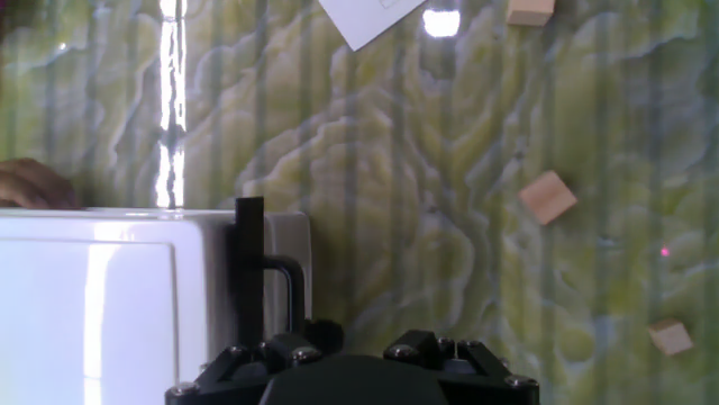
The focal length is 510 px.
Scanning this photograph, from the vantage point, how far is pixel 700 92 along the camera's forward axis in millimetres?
388

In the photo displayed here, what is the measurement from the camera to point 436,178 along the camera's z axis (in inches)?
16.32

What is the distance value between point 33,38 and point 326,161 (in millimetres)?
296

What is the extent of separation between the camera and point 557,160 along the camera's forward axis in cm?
40.2

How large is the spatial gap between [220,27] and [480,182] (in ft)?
0.85

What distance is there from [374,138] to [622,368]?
264 millimetres

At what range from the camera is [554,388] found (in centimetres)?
40.0

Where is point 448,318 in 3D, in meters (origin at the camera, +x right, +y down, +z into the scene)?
(0.070, 0.098, 0.412)

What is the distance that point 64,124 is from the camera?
46.0 centimetres

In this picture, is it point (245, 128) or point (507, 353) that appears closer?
point (507, 353)

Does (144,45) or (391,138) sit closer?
(391,138)

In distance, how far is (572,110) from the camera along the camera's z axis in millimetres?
401

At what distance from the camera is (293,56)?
0.43 m

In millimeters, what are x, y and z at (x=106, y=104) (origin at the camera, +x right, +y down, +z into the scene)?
(-229, -83, 455)

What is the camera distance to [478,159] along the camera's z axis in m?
0.41

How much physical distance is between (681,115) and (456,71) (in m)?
0.17

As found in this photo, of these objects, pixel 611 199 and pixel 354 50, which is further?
pixel 354 50

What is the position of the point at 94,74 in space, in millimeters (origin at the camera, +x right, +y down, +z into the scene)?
(-240, -110, 456)

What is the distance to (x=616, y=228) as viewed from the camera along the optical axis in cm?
39.5

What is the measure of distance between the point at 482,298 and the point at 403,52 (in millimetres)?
211

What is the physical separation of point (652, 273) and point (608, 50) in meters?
0.18
